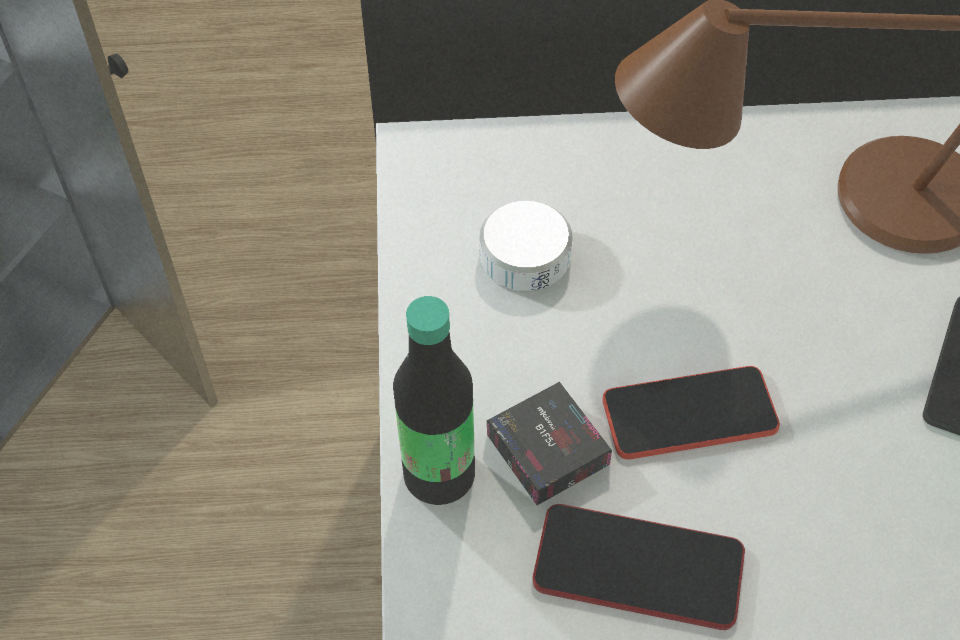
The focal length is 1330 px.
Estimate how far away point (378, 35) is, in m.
1.386
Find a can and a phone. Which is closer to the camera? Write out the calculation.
Can: pixel (525, 245), depth ~ 120.1 cm
Phone: pixel (640, 566), depth ~ 105.0 cm
Depths: 105.0 < 120.1
Closer: phone
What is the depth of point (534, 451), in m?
1.090
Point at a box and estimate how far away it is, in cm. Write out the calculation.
Location: (548, 443)
Edge pixels: (521, 402), (577, 482)
Span in the image = sqrt((577 - 521)**2 + (482 - 402)**2) = 98 px
True span ~ 8.2 cm
Distance = focal length * true span / span in the image = 1330 * 8.2 / 98 = 111.3 cm
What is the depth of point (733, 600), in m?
1.033
